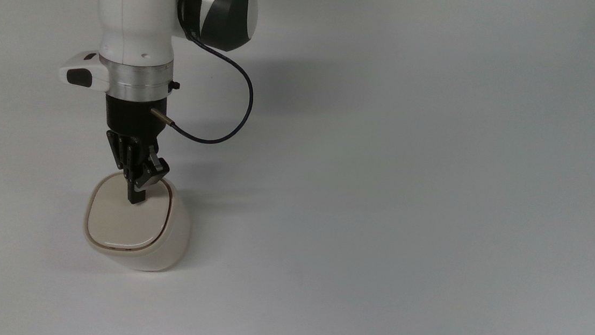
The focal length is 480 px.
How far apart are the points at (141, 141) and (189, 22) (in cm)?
16.8
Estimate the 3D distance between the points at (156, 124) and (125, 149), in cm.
6.1
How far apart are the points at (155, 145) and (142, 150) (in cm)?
1.8
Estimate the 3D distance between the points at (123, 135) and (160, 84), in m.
0.086
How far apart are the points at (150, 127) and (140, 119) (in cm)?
1.9
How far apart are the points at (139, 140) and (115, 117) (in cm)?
4.3
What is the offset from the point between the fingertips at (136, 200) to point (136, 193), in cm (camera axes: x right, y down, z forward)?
0.9, -1.2, -2.3
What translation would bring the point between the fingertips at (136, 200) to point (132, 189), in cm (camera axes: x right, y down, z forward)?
0.4, -1.8, -2.5
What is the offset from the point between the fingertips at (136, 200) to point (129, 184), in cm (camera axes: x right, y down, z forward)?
-0.1, -2.6, -2.3
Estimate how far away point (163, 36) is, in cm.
56.8
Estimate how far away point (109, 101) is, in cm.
60.4
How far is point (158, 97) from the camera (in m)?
0.602
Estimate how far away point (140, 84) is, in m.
0.577
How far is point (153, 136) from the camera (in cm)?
63.2
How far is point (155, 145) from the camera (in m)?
0.640
